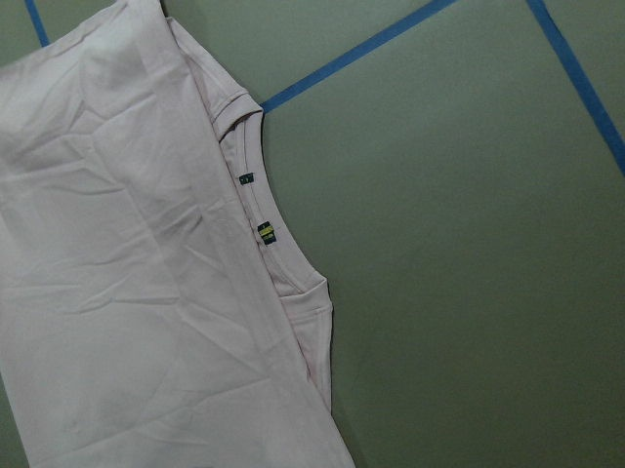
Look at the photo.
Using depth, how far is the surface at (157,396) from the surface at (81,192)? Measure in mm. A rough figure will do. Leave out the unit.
205
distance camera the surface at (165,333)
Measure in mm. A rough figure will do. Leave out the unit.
403
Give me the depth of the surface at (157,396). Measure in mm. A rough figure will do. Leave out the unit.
404
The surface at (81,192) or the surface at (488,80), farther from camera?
surface at (81,192)
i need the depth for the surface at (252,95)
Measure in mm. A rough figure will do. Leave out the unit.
387
